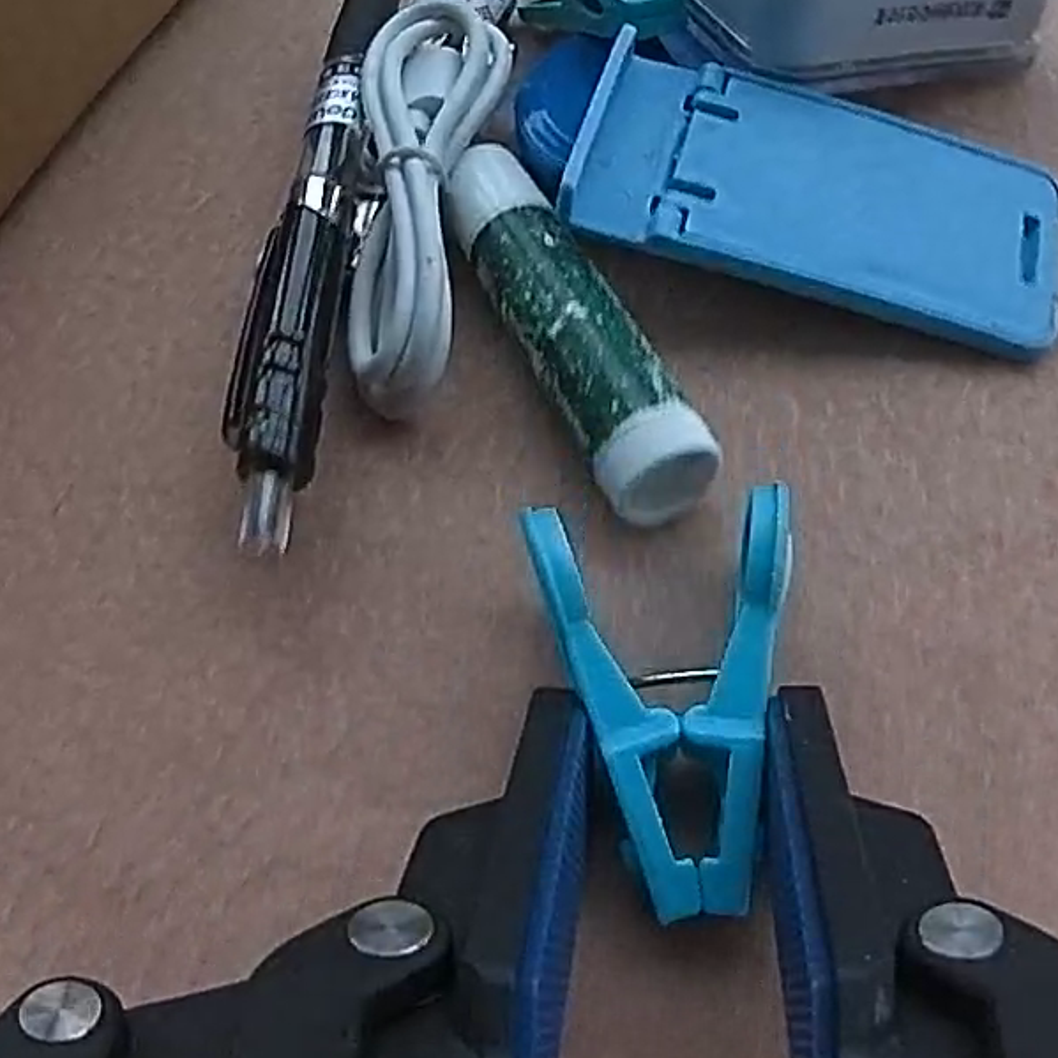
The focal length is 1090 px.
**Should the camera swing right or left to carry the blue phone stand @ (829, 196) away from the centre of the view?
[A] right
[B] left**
[B]

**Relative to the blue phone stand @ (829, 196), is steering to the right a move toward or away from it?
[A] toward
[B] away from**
[A]

